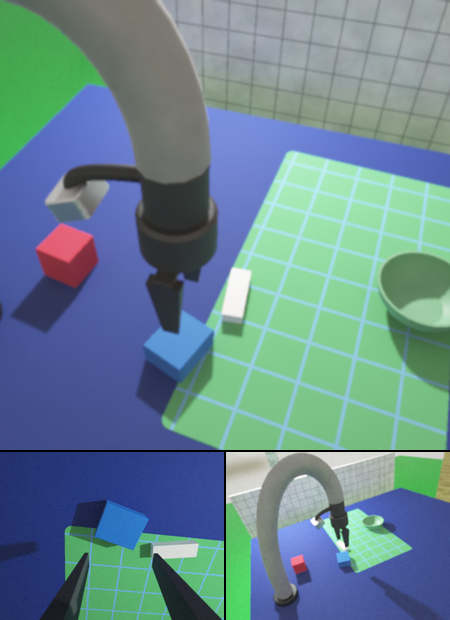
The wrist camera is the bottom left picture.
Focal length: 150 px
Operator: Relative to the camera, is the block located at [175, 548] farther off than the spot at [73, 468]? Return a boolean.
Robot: True
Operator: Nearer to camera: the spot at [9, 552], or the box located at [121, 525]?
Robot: box located at [121, 525]
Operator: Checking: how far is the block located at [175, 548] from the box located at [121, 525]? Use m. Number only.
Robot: 0.102
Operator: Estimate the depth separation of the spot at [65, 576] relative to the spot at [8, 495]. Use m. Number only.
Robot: 0.055
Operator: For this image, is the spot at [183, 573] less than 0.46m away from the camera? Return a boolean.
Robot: True
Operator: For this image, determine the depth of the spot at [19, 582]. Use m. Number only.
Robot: 0.277
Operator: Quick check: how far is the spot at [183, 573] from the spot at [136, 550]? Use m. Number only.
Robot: 0.103
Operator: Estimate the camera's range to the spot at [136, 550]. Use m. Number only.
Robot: 0.255
